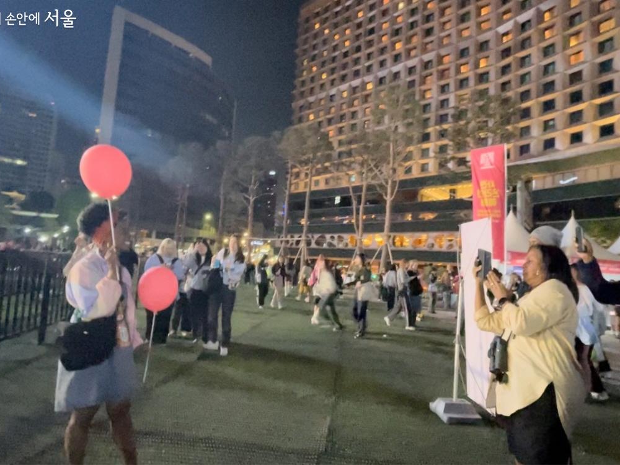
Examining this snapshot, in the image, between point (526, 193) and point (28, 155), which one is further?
point (28, 155)

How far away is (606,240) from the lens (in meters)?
24.0

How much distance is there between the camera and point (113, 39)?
6570cm

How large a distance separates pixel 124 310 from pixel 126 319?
55mm

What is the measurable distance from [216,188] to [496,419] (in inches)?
1448

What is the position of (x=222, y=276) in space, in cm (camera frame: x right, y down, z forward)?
(-142, 72, 704)

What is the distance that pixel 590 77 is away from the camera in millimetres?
39697

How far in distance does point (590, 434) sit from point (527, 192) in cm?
1101

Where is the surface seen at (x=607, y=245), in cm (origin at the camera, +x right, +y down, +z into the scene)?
(1713, 77, 2412)

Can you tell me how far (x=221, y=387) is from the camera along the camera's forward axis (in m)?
5.12

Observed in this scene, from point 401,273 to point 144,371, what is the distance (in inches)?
276

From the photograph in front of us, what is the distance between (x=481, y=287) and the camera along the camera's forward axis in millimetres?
2829

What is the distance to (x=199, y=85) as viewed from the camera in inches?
3128

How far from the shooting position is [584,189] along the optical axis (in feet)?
117

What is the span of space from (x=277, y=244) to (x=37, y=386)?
52.3m

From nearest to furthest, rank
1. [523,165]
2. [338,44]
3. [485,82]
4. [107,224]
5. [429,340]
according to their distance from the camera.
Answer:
[107,224]
[429,340]
[523,165]
[485,82]
[338,44]

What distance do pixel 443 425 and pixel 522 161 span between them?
144 feet

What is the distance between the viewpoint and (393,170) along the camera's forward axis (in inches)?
1015

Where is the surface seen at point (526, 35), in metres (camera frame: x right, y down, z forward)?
(23.58, -21.54, 46.01)

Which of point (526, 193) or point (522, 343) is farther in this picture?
point (526, 193)

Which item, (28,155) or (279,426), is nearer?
(279,426)

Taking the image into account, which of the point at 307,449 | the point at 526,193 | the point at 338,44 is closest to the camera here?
the point at 307,449

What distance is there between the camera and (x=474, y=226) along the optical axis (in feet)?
15.3
